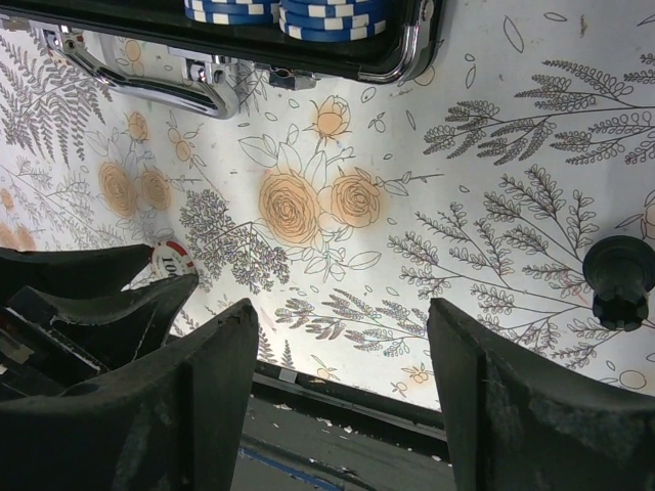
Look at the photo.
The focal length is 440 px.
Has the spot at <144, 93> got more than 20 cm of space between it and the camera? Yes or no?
Yes.
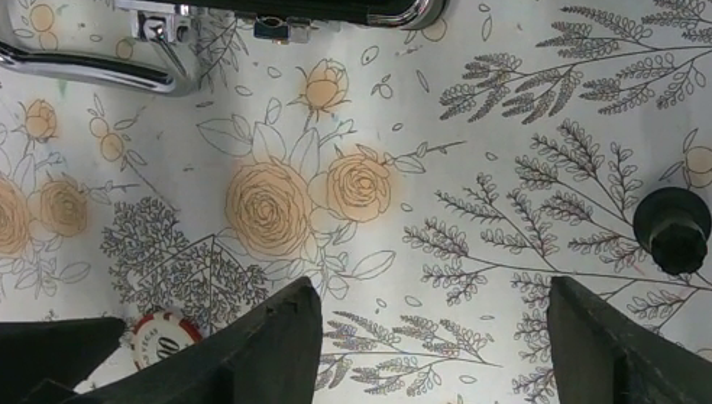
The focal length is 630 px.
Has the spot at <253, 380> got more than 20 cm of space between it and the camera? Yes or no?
No.
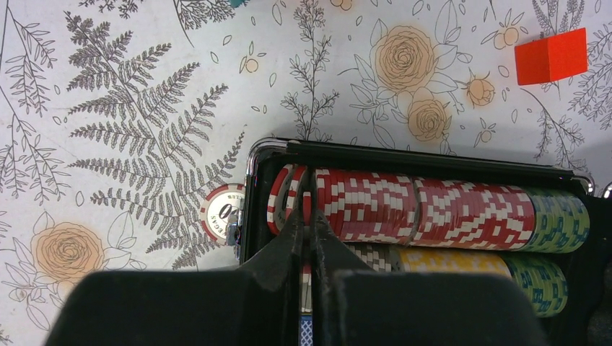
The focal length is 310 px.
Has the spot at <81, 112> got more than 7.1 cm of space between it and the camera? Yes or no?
Yes.
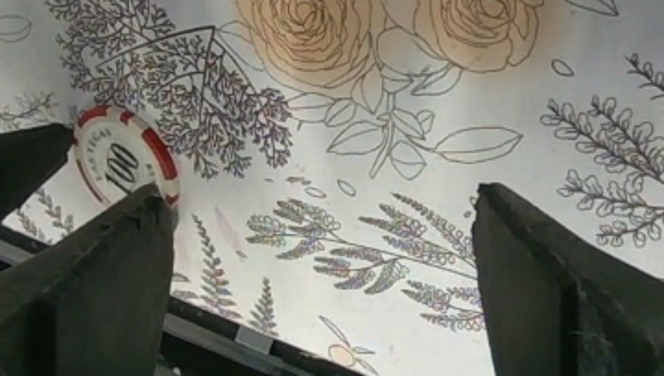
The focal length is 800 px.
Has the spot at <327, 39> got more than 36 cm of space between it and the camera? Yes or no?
No.
